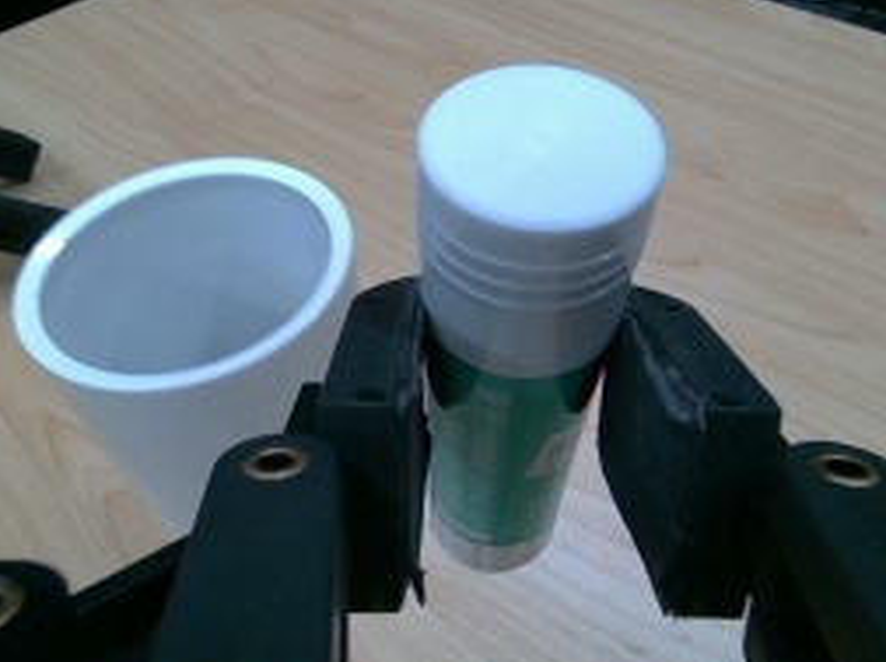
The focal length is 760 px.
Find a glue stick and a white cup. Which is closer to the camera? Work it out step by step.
Glue stick: at (541, 138), depth ≈ 7.7 cm
White cup: at (190, 278), depth ≈ 23.9 cm
Depths: 7.7 < 23.9
Closer to the camera: glue stick
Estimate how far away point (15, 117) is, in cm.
43.1
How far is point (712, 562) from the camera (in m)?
0.079
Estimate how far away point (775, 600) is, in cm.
7.2
